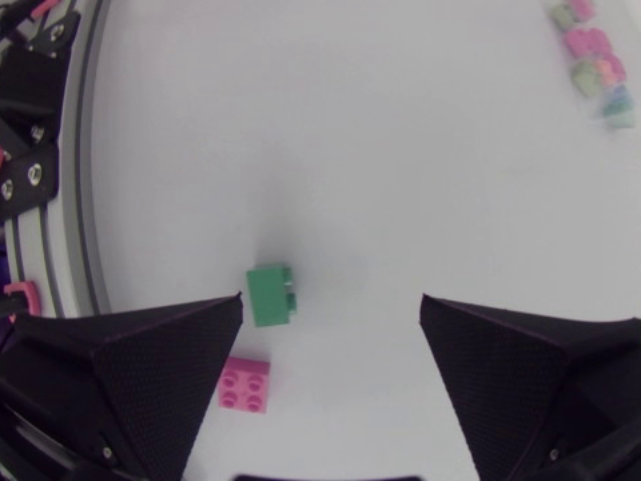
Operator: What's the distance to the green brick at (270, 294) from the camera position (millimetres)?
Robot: Somewhere near 160mm.
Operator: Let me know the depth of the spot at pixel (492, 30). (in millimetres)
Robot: Roughly 198mm from the viewpoint.
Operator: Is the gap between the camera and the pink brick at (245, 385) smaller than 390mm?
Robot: yes
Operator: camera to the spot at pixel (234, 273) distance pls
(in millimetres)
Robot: About 189mm.
